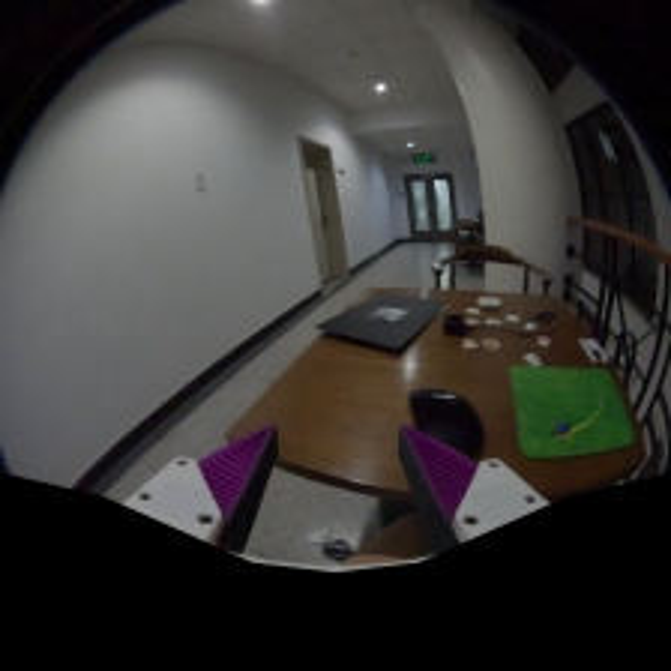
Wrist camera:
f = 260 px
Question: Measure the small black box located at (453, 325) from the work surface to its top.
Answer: About 28 mm.

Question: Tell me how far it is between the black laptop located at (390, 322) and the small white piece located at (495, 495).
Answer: About 554 mm.

